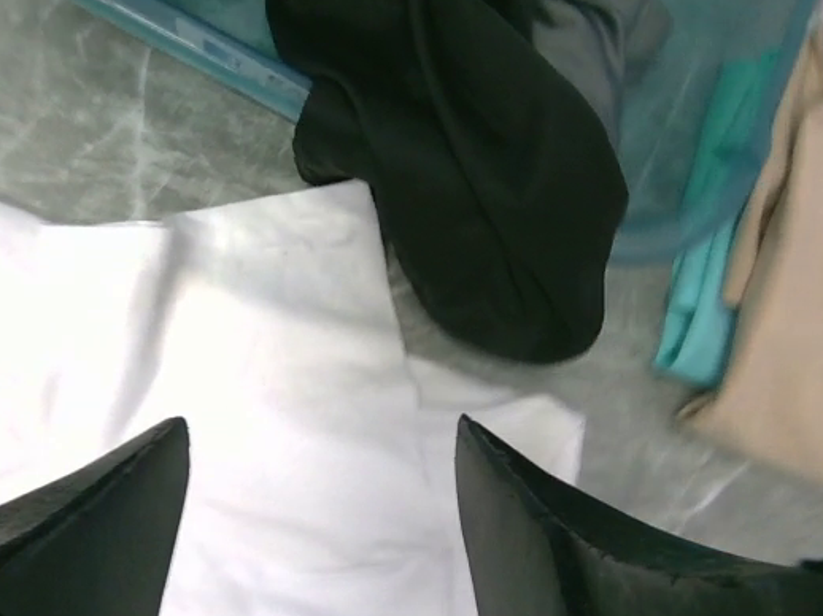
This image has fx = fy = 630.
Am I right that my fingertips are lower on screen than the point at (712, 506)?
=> No.
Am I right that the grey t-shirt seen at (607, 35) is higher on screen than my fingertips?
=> Yes.
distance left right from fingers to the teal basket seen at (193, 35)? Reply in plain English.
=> Laterally, the teal basket seen at (193, 35) lies away from the gripper tips by 4.7 centimetres to the left.
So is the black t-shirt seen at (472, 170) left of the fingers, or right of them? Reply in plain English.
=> Relative to the gripper, the black t-shirt seen at (472, 170) is on the right.
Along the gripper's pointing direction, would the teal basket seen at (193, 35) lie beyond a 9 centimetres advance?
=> Yes.
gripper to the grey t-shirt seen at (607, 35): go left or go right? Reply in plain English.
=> To center on the grey t-shirt seen at (607, 35), the arm must translate right.
